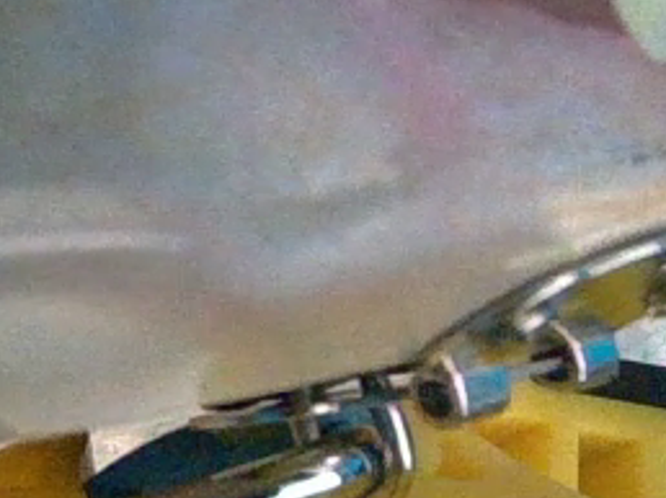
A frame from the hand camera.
<question>Depth of point x=551, y=292 from the viewer? Use a full sentence.</question>
<answer>The distance between the lens and point x=551, y=292 is 7.1 centimeters.</answer>
<question>What's the distance from my viewpoint to point x=499, y=359? Use a full sentence.</question>
<answer>Point x=499, y=359 sits 7.3 centimeters from the camera.</answer>
<question>What is the direct line distance between point x=551, y=292 and point x=339, y=468? Use a full sentence.</question>
<answer>From point x=551, y=292 to point x=339, y=468 it is 1.9 centimeters.</answer>
<question>Distance of point x=499, y=359 relative to point x=548, y=70? Use a full sentence.</question>
<answer>The vector from point x=548, y=70 to point x=499, y=359 has a length of 2.0 centimeters.</answer>
<question>Give me the depth of point x=548, y=70. Use a full sentence.</question>
<answer>Measured from the camera, point x=548, y=70 is 6.8 centimeters away.</answer>
<question>What distance separates point x=494, y=207 from the camera? Use a full sentence.</question>
<answer>Point x=494, y=207 has a depth from the camera of 6.3 centimeters.</answer>
<question>Tell me the distance from the viewpoint to point x=512, y=14. Use a full sentence.</question>
<answer>From where the picture was taken, point x=512, y=14 is about 6.7 centimeters away.</answer>
